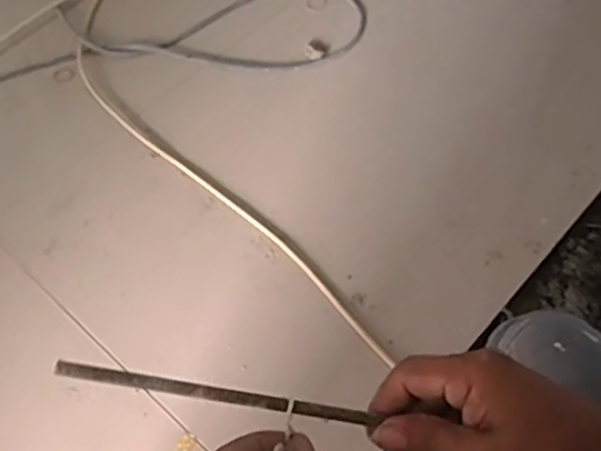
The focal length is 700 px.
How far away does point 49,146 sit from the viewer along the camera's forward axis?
102.4 cm

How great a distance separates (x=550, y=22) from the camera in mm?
1105

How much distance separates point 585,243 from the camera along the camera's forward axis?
878 millimetres

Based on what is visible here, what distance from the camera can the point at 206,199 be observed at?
94.0 centimetres

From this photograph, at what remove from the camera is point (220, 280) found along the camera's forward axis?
874mm

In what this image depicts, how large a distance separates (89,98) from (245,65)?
23.8cm

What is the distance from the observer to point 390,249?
0.87m

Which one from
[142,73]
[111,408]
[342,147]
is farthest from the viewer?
[142,73]

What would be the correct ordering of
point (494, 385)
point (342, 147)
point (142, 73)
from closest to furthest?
point (494, 385)
point (342, 147)
point (142, 73)

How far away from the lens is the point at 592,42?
105.6 cm

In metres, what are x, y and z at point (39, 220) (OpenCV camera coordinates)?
(-0.343, -0.007, 0.947)

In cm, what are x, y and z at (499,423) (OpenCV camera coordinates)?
(10.1, 10.0, 34.8)

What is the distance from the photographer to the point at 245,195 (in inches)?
37.06

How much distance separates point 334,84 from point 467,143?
22.0cm

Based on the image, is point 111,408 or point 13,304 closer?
point 111,408

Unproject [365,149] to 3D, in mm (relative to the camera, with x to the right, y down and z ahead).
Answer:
(93, -107, 981)

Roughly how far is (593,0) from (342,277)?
25.51 inches

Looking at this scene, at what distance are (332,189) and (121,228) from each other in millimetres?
279

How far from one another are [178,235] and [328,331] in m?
0.23

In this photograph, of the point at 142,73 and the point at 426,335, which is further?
the point at 142,73

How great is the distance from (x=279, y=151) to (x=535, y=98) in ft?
1.30

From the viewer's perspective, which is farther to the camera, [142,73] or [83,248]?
[142,73]

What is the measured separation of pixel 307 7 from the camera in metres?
1.15
